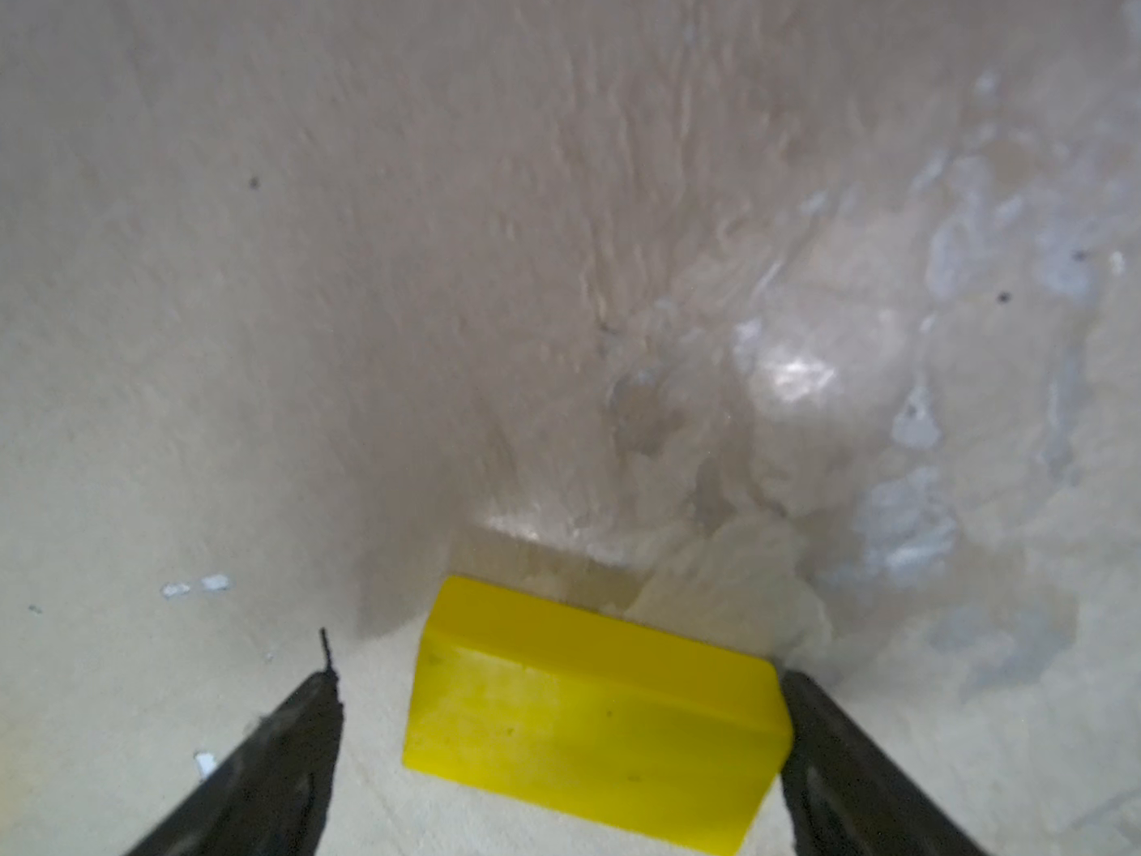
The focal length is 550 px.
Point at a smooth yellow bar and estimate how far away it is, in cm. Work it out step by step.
Pixel: (624, 725)
Endpoints: (416, 666), (780, 768)
Size in the image = sqrt((780 - 416)^2 + (768 - 666)^2) = 378 px
Physical size ≈ 6.1 cm
Depth = focal length * physical size / size in the image = 550 * 6.1 / 378 = 8.9 cm
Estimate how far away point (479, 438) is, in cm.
9.0
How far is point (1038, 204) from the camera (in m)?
0.070
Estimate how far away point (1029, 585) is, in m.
0.088
